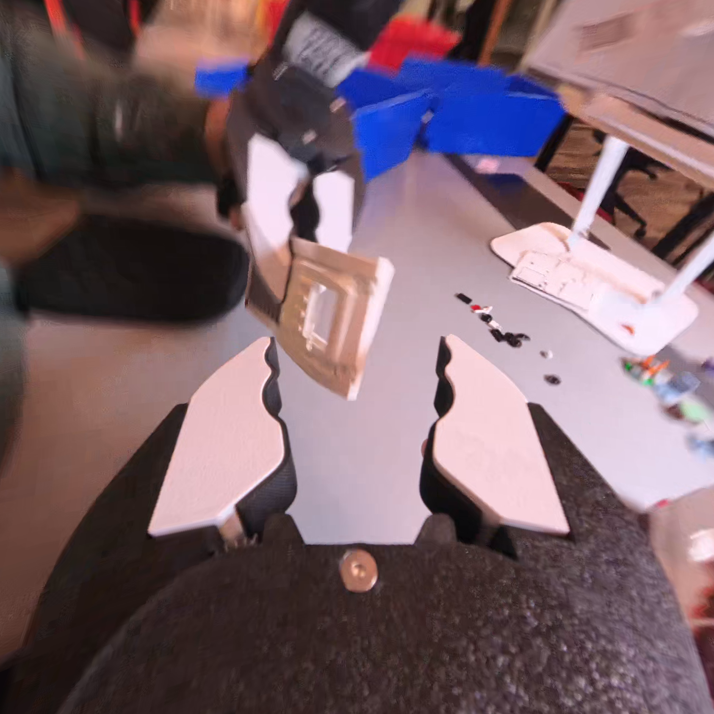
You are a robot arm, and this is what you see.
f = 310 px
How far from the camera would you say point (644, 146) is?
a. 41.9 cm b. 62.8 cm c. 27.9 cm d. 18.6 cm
c
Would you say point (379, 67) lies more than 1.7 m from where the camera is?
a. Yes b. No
b
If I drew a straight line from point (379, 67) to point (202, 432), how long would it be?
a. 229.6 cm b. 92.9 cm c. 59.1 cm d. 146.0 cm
b
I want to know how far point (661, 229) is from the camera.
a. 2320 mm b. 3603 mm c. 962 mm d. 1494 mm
a
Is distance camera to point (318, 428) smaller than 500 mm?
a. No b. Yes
b
